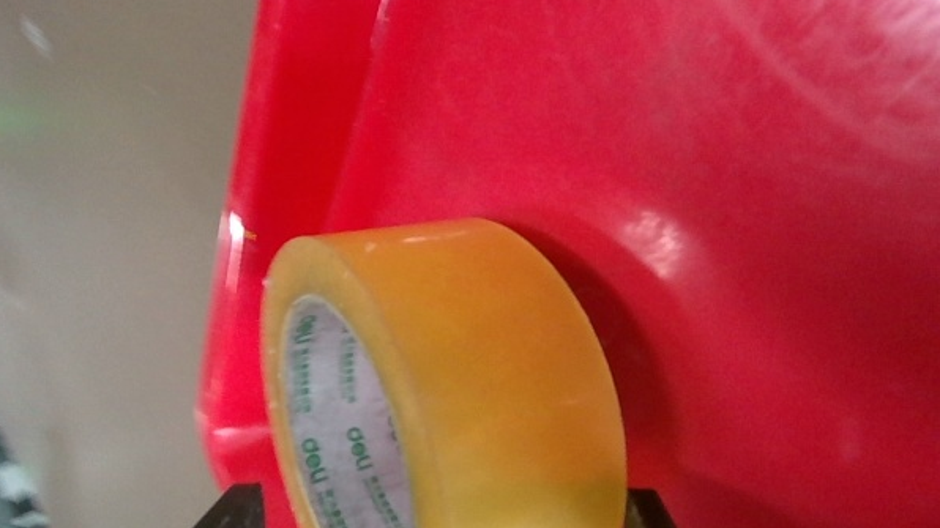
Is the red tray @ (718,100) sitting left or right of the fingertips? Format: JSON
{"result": "right"}
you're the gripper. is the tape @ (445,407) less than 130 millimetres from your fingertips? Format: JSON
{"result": true}
